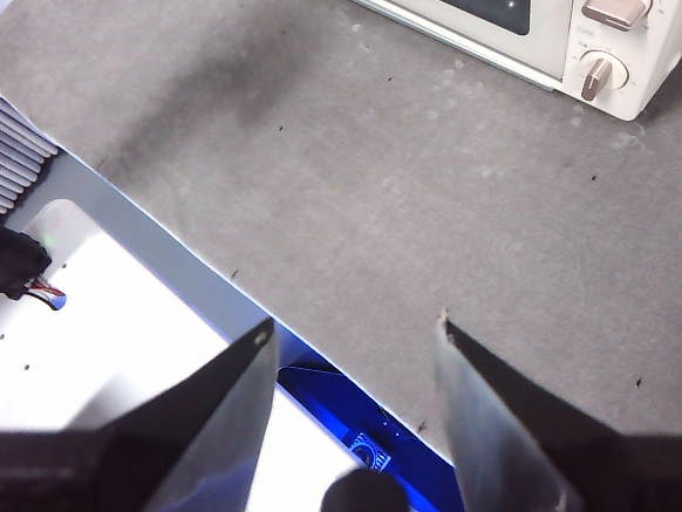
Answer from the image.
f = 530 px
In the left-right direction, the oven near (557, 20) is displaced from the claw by 14.6 centimetres right.
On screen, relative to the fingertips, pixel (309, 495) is lower.
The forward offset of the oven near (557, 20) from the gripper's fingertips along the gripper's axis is 29.8 centimetres.
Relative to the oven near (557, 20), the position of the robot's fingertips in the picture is lower.
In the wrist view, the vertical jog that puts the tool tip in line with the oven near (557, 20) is 7.4 centimetres up.
